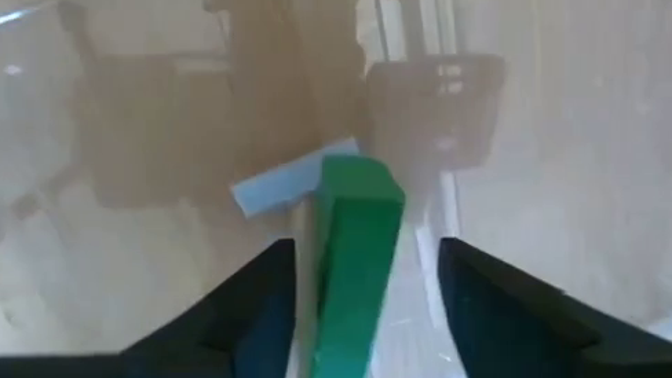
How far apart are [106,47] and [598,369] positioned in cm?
9.9

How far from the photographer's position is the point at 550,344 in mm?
64

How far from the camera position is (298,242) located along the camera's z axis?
0.112 meters

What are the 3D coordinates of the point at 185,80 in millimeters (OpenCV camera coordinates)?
(-32, -23, 92)

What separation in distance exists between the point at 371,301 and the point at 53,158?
0.074m

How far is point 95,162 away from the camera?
0.095 m

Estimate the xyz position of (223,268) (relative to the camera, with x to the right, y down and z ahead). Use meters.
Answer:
(-0.029, 0.020, 0.112)

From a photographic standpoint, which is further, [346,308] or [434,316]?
[434,316]

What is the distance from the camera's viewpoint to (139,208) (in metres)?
0.103

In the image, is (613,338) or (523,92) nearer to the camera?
(613,338)

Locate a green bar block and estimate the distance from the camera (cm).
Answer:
(350,267), 8.3 cm

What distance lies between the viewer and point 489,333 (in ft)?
0.266

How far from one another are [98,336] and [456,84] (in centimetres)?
11.0

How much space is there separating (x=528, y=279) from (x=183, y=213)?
0.075 m

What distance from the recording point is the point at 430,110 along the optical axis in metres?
0.102

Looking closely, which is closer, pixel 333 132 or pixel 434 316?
pixel 333 132

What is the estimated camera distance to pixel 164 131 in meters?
0.095

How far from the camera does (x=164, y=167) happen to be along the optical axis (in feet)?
0.321
